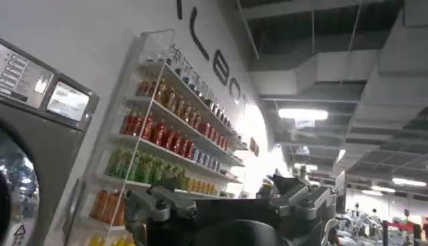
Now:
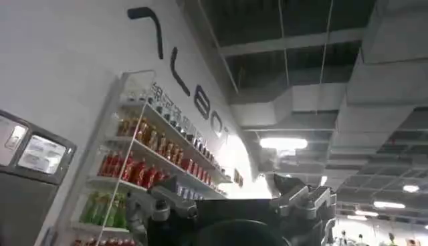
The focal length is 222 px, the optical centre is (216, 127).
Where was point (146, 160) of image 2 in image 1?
[165, 121]
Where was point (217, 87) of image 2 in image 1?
[237, 53]
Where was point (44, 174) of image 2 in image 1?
[70, 120]
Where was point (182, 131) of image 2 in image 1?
[201, 95]
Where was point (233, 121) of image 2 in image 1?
[252, 89]
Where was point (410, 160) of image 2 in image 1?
out of view
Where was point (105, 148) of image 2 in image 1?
[126, 108]
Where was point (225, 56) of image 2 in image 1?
[246, 19]
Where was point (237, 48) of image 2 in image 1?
[260, 9]
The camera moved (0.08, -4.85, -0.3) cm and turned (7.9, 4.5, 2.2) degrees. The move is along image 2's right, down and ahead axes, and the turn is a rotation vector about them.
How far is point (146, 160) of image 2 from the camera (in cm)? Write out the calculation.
Same point in image 1: (165, 121)
Lens distortion: small
Without the rotation = (165, 121) rotated by (-7.9, -4.5, -2.2) degrees = (146, 154)
Disparity in y = 154 - 160 = -6 px, too small to triangulate
Estimated depth ≈ 205.2 cm
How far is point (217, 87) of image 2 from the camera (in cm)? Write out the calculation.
Same point in image 1: (237, 53)
Lens distortion: small
Without the rotation = (237, 53) rotated by (-7.9, -4.5, -2.2) degrees = (217, 86)
Disparity in y = 86 - 87 = -1 px, too small to triangulate
Estimated depth ≈ 447.1 cm
